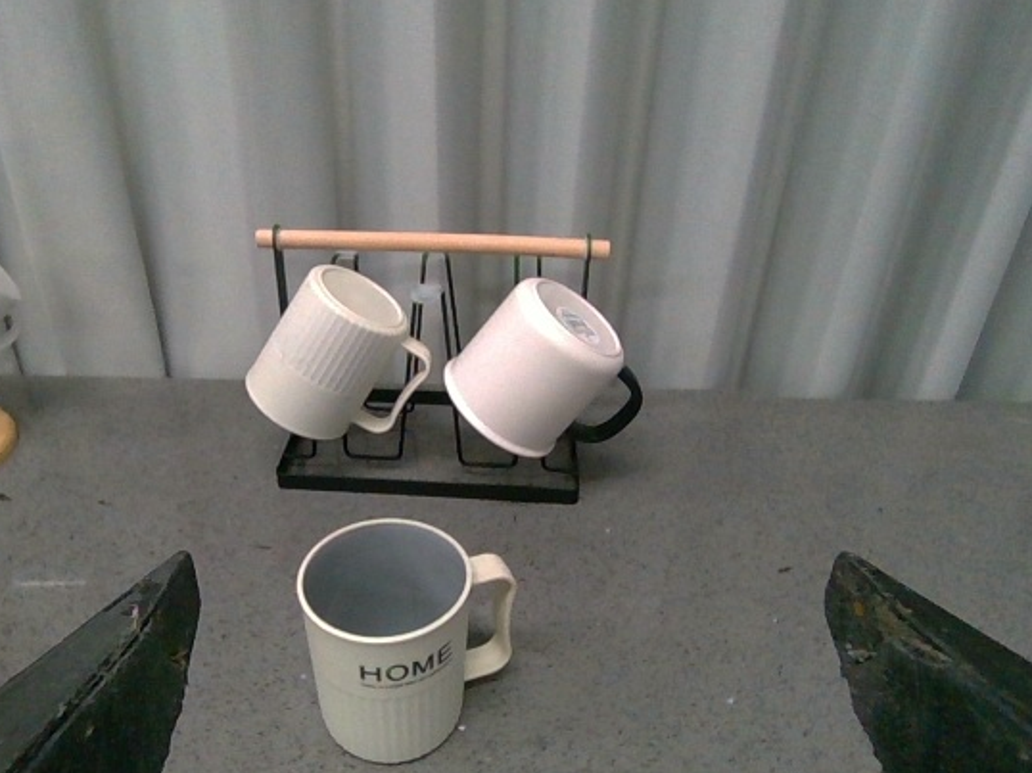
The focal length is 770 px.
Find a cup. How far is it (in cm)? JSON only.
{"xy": [392, 639], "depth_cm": 33.4}
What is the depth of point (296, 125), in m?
0.607
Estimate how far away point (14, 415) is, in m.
0.672
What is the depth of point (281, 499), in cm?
56.9
